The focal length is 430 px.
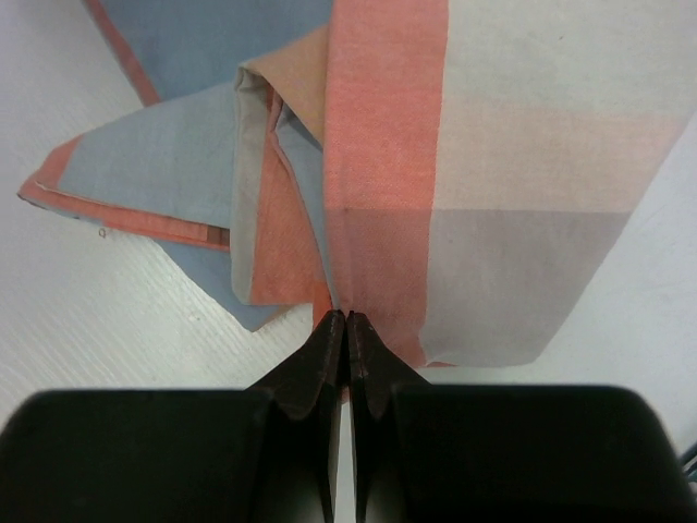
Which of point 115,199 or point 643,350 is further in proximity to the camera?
point 643,350

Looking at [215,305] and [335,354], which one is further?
[215,305]

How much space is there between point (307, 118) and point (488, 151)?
6.6cm

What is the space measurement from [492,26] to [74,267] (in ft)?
0.645

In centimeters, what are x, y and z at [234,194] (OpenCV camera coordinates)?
(-4.2, -2.5, 16.5)

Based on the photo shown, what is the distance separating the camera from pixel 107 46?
17.9cm

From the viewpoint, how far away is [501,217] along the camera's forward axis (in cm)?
15.8

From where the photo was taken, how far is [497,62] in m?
0.158

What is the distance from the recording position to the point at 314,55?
15.2 cm

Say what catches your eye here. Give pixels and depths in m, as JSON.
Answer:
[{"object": "cloth", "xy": [381, 131], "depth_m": 0.149}]

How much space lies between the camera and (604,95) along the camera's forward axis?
0.550 ft

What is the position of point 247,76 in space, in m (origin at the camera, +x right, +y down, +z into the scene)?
(-0.036, -0.069, 0.160)

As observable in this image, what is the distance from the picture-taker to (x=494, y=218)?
0.517 ft

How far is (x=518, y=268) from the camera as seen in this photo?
166 mm

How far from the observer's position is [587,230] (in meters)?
0.169

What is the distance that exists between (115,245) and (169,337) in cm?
4.6

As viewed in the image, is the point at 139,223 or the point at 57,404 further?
the point at 139,223

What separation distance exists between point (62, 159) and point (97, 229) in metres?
0.035
